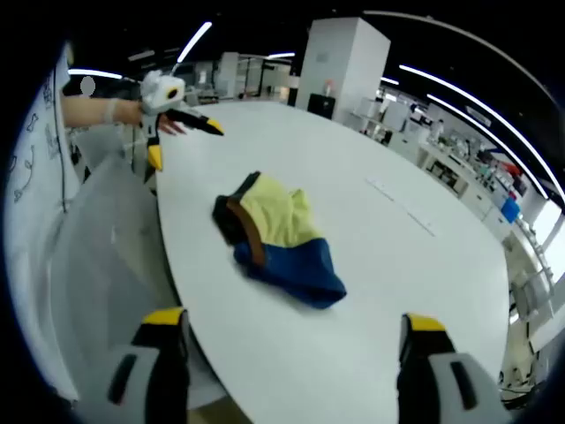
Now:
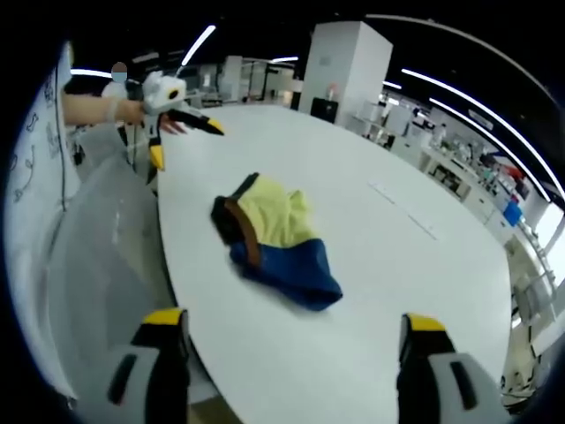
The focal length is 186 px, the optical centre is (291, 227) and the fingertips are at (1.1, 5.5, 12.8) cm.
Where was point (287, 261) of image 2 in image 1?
[291, 260]
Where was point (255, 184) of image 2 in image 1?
[257, 183]
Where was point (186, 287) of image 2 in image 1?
[188, 286]
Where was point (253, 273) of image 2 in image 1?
[258, 273]
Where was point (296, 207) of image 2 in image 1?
[298, 206]
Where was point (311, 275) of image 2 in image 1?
[315, 274]
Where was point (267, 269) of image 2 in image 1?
[272, 269]
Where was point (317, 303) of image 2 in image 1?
[321, 301]
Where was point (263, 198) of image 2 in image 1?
[265, 197]
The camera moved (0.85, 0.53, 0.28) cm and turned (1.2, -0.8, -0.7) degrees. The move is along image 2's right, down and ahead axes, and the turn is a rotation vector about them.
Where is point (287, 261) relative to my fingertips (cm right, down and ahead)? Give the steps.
Match in image 1: (291, 260)
Lens distortion: small
Corrected for the turn = (291, 260) rotated by (-1.2, 0.8, 0.7) degrees = (293, 264)
Shift in x = 293 - 287 = 6 px, too small to triangulate
Estimated depth ≈ 24.7 cm
Right of the camera = (x - centre x) · depth / focal length = (287 - 291) · 24.7 / 186 = -0.5 cm
Down from the camera = (y - centre y) · depth / focal length = (261 - 227) · 24.7 / 186 = 4.5 cm
From the fingertips = (right, down, depth) - fingertips = (-0.5, 4.5, 24.7) - (1.1, 5.5, 12.8) = (-1.6, -1.0, 11.9) cm
Between the fingers? no
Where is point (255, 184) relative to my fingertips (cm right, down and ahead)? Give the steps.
Match in image 1: (257, 183)
Lens distortion: small
Corrected for the turn = (257, 183) rotated by (-1.2, 0.8, 0.7) degrees = (260, 187)
Shift in x = 260 - 255 = 5 px, too small to triangulate
Estimated depth ≈ 33.2 cm
Right of the camera ≈ -6.6 cm
Down from the camera ≈ -8.1 cm
From the fingertips = (right, down, depth) - fingertips = (-6.6, -8.1, 33.2) - (1.1, 5.5, 12.8) = (-7.7, -13.6, 20.4) cm
Between the fingers? no
